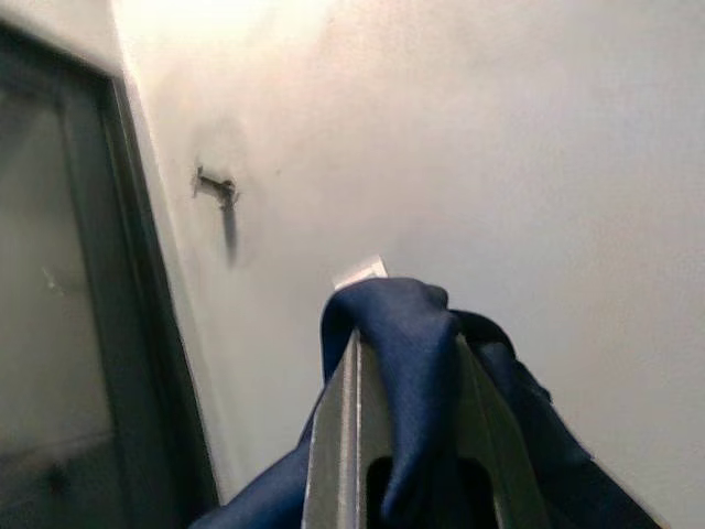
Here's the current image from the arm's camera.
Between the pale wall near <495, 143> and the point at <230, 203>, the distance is 40 cm.
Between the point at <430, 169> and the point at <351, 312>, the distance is 46 cm.
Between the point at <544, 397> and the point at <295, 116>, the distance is 61 cm.
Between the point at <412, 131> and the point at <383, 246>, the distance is 14 cm.
